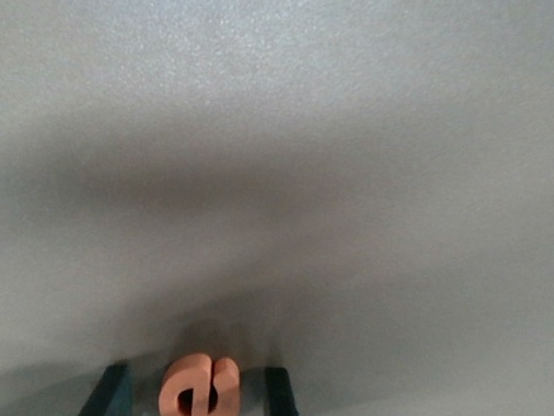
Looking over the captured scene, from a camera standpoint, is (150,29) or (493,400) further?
(493,400)

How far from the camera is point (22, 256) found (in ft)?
0.459

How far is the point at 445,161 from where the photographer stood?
14.8 centimetres

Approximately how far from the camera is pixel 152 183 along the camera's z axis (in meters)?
0.140

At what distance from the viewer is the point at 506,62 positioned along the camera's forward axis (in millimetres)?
144

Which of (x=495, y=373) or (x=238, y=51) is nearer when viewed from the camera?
(x=238, y=51)

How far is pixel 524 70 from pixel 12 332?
170 mm

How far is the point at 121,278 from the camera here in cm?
14.4

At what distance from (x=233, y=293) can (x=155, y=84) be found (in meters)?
0.066

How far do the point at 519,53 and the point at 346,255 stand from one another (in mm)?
74

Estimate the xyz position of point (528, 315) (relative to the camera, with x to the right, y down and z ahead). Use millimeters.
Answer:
(78, 34, 160)

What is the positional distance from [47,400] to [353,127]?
0.127 metres

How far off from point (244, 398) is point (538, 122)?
0.400 ft

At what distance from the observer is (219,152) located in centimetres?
14.0

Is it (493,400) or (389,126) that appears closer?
(389,126)

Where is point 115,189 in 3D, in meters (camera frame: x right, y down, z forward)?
(-0.047, -0.005, 0.139)

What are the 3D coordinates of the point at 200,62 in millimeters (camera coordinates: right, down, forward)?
(-21, -40, 135)

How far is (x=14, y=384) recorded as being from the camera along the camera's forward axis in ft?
0.484

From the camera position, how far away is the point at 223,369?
0.149 metres

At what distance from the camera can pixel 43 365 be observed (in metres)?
0.147
